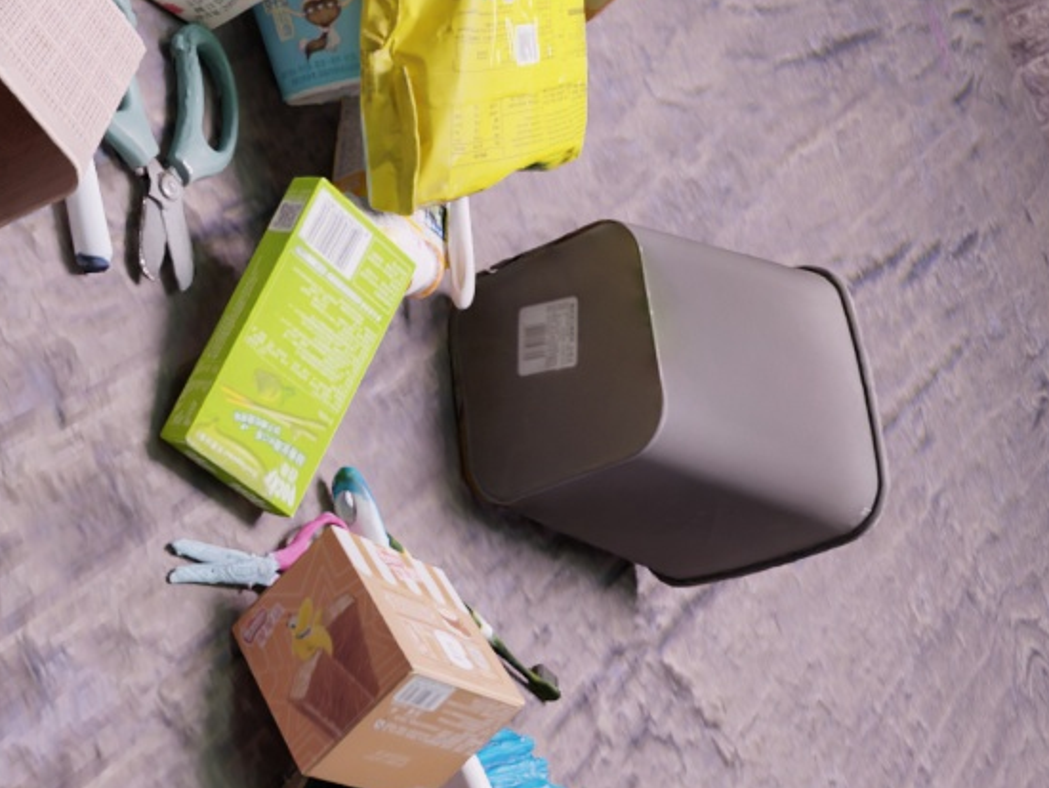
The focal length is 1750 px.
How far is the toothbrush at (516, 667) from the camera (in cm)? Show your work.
Edges: (385, 544), (561, 696)
True size across the line of sight ≈ 13.6 cm
Size in the image = √((561 - 385)² + (696 - 544)²) = 233 px
Depth = focal length × true size / size in the image = 1750 × 13.6 / 233 = 102.1 cm
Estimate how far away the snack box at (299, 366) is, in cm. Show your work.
Edges: (388, 215), (228, 486)
True size across the line of sight ≈ 16.2 cm
Size in the image = √((388 - 228)² + (486 - 215)²) = 315 px
Depth = focal length × true size / size in the image = 1750 × 16.2 / 315 = 90.0 cm
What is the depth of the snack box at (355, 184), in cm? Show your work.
Edges: (339, 117), (441, 252)
True size across the line of sight ≈ 10.5 cm
Size in the image = √((441 - 339)² + (252 - 117)²) = 169 px
Depth = focal length × true size / size in the image = 1750 × 10.5 / 169 = 108.7 cm
